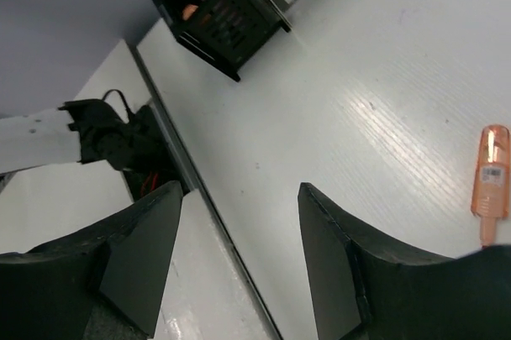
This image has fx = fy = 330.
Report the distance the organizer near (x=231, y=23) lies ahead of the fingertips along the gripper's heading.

31.0 cm

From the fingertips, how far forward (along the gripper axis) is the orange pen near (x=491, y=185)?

7.8 cm

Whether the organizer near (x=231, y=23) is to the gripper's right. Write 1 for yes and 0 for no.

0

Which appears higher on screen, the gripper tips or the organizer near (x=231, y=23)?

The organizer near (x=231, y=23)

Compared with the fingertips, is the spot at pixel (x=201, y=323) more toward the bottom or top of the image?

Bottom

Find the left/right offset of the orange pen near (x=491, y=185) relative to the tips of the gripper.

Right 21.5 cm

